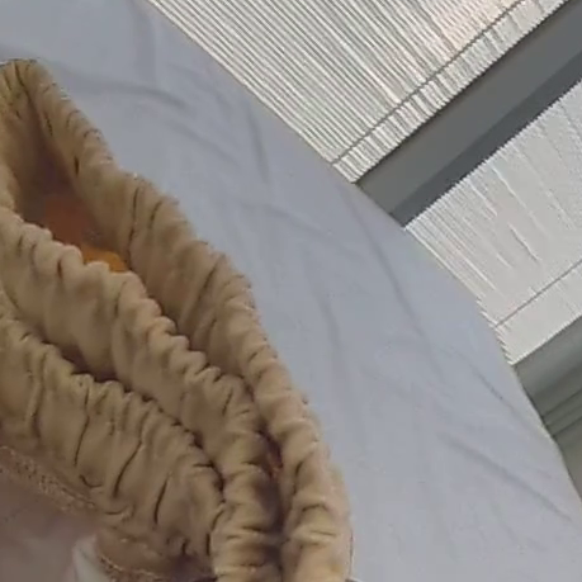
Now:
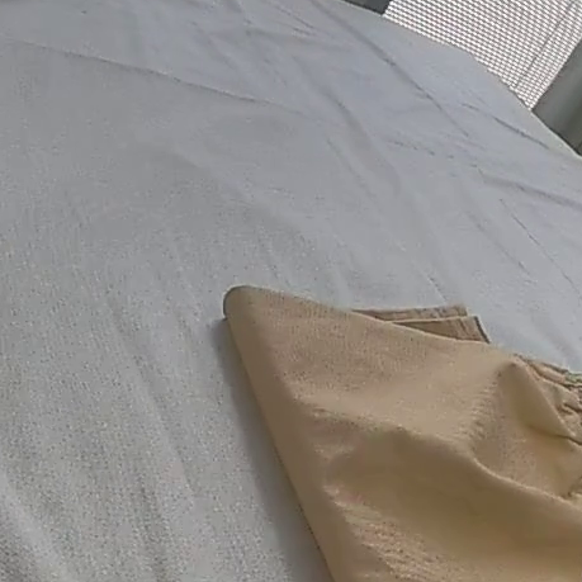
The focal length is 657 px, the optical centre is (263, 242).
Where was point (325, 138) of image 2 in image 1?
[303, 353]
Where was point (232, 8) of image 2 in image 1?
[263, 176]
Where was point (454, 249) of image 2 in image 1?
[393, 518]
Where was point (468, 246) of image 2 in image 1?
[408, 518]
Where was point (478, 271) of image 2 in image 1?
[410, 551]
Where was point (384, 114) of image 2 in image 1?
[372, 340]
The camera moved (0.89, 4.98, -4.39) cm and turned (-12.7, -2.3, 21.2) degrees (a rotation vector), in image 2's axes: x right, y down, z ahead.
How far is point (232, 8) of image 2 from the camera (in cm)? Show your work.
Same point in image 1: (263, 176)
Lens distortion: too large to triangulate
Estimated depth ≈ 87.5 cm
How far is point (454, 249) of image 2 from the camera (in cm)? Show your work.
Same point in image 1: (393, 518)
Lens distortion: too large to triangulate
Estimated depth ≈ 59.0 cm
